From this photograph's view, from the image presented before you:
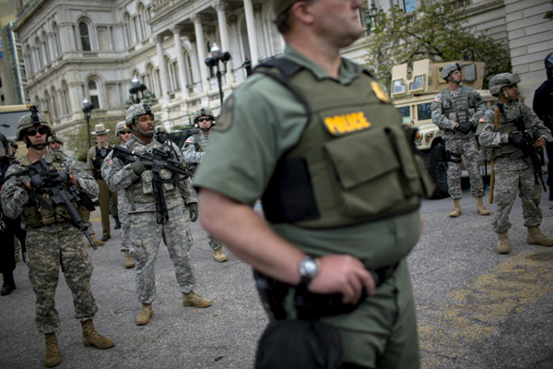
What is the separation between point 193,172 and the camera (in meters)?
6.90

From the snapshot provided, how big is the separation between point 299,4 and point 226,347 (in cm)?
300

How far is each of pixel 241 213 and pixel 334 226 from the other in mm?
265

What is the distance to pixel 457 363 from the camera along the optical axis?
3.04 metres

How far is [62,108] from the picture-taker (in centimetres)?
5566

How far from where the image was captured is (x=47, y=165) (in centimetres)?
435

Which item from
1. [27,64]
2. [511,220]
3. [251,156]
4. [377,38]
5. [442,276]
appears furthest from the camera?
[27,64]

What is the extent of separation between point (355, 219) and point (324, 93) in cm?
37

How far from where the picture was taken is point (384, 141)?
4.73 ft

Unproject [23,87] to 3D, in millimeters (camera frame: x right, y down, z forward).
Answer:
(-37224, -14307, 72250)

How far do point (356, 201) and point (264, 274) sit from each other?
0.36 metres

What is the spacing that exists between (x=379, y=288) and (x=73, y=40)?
56.9m

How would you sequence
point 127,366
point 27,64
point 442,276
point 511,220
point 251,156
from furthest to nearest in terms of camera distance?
1. point 27,64
2. point 511,220
3. point 442,276
4. point 127,366
5. point 251,156

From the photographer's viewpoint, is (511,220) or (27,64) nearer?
(511,220)

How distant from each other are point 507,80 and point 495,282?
7.80 ft

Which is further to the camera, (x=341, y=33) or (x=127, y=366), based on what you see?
(x=127, y=366)

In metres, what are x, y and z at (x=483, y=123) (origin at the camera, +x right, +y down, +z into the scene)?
(2.36, -0.70, 5.59)

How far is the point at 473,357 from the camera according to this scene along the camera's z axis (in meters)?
3.08

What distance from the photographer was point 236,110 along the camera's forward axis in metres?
1.36

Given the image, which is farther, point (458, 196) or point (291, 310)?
point (458, 196)

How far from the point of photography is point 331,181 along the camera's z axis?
1.36 metres

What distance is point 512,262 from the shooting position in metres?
4.86

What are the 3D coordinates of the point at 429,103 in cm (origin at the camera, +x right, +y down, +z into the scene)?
(318, -168, 1023)
